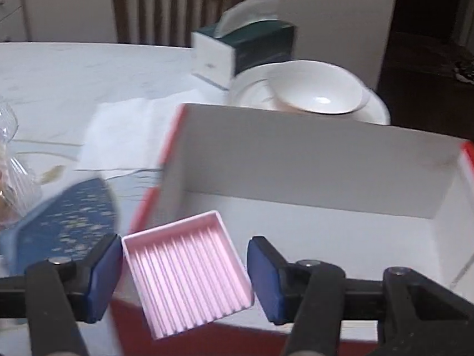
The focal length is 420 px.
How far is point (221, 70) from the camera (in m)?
0.594
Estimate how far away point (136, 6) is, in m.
1.333
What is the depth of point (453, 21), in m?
2.566
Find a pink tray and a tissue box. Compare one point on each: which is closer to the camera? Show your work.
Pink tray: pixel (190, 277), depth ≈ 14.6 cm
Tissue box: pixel (265, 41), depth ≈ 59.4 cm
Depths: 14.6 < 59.4
Answer: pink tray
